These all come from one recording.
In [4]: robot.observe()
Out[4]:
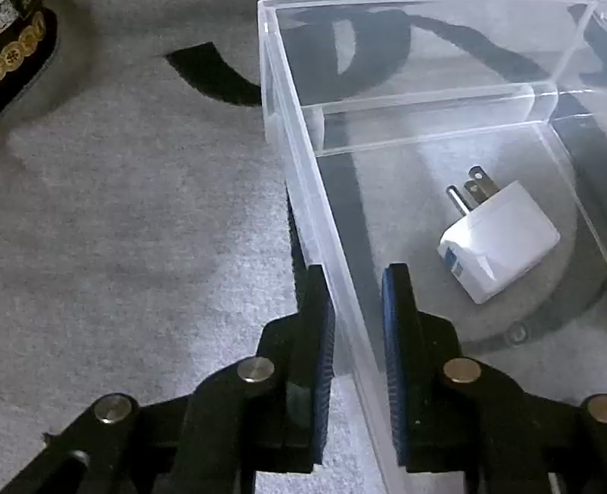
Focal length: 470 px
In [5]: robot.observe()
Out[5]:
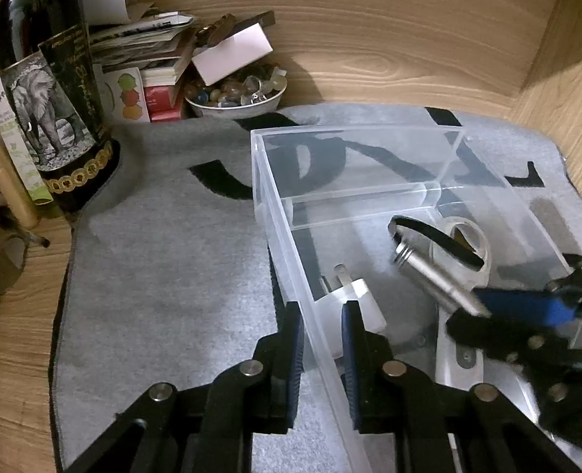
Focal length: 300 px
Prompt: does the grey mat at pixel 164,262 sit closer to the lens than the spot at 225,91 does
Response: Yes.

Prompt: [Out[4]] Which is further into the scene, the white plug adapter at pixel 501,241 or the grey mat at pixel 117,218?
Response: The grey mat.

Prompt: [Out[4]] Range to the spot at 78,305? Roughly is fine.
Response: 7 in.

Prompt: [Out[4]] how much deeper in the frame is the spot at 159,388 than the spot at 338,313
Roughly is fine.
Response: 2 in.

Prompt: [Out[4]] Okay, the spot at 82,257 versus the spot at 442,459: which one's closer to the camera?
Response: The spot at 442,459.

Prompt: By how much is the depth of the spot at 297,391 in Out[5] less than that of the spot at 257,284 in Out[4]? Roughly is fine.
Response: 4 in.

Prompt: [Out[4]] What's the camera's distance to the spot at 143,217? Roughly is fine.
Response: 8 in.

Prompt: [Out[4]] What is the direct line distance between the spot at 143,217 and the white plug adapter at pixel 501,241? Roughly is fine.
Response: 6 in.

